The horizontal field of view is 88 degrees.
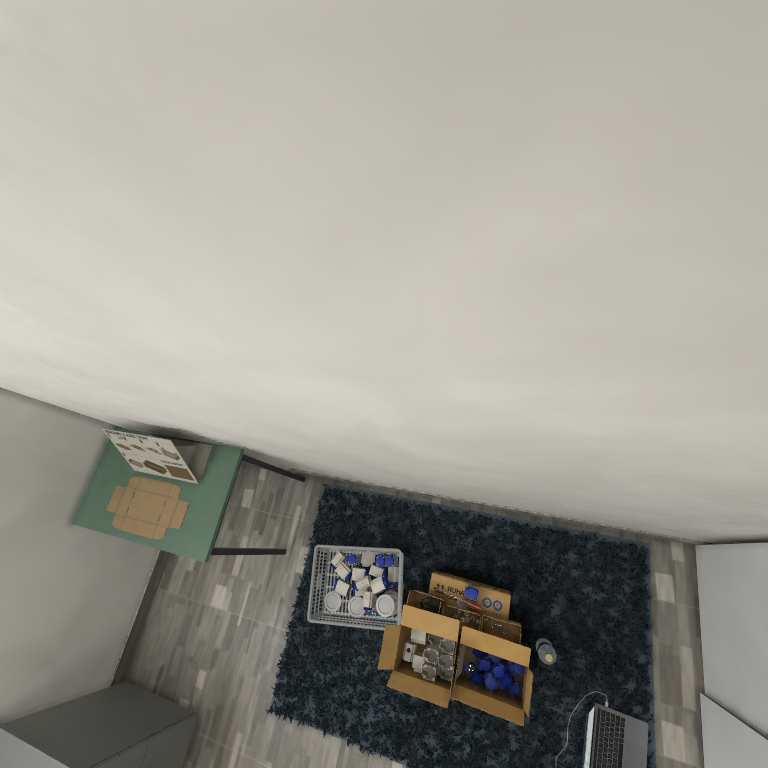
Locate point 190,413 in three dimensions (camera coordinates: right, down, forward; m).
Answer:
(-0.672, 0.102, 1.366)

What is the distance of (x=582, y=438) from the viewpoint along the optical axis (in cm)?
75.4

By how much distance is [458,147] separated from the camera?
0.250m

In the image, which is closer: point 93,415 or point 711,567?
point 711,567

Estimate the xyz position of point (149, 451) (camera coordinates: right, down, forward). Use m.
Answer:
(-1.103, 0.318, 1.852)

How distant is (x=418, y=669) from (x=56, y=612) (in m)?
1.844

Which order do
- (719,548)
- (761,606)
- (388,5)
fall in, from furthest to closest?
(719,548) > (761,606) > (388,5)

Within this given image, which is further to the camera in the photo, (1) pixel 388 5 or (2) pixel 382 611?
(2) pixel 382 611

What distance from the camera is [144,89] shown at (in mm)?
256

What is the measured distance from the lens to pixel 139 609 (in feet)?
8.062

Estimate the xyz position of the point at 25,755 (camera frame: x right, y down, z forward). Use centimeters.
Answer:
(-151.6, 157.1, 166.5)

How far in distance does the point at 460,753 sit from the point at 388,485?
1.274 m

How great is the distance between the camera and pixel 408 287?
404 mm

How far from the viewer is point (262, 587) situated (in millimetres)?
2398

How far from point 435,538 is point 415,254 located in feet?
7.034

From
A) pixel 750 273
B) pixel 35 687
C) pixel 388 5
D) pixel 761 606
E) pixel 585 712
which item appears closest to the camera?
pixel 388 5

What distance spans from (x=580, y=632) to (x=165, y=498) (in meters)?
2.117

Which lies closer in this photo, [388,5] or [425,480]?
[388,5]

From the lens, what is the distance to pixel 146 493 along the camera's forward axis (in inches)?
77.45

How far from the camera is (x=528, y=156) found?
0.808ft

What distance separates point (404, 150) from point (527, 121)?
7.7cm

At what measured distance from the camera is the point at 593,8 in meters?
0.176

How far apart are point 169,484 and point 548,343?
2.028 meters
